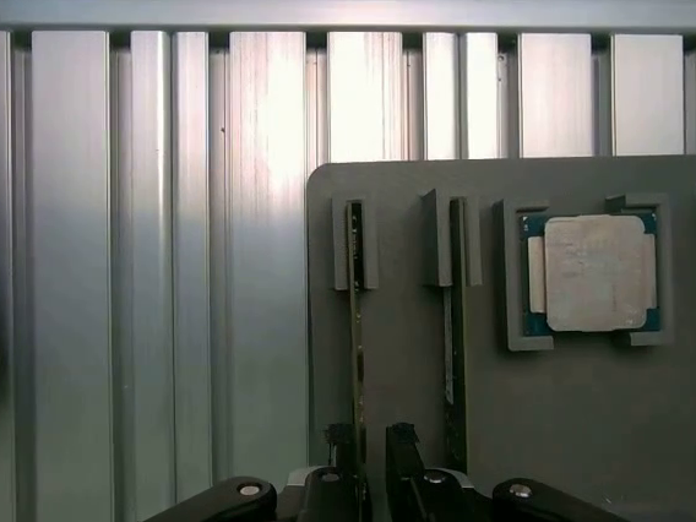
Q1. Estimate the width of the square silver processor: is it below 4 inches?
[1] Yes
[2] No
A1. [1] Yes

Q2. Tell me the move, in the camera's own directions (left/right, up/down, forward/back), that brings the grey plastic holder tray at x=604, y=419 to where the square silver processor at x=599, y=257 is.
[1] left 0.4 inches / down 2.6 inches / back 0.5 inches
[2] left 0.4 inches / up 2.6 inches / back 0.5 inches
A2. [2] left 0.4 inches / up 2.6 inches / back 0.5 inches

